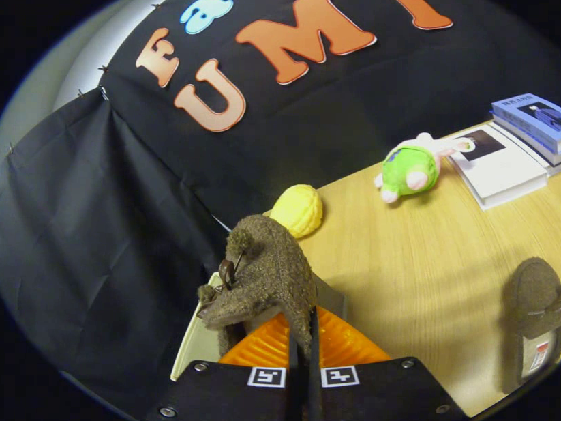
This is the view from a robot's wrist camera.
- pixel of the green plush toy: (412, 168)
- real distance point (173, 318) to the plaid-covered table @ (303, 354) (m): Not in this picture
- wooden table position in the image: (429, 280)
